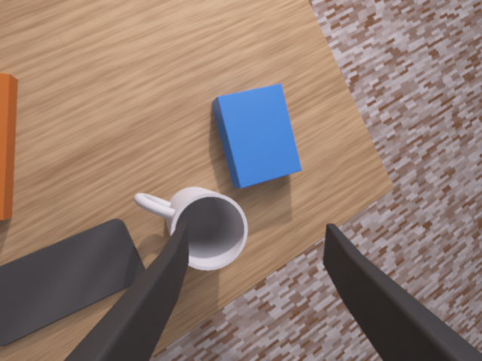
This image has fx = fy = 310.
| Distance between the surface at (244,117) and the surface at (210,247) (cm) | 14.7 |
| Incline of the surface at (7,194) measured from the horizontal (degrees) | 88 |
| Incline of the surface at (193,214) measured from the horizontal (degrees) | 0 |
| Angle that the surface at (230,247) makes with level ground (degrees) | 90 |
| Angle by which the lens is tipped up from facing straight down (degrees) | 16 |
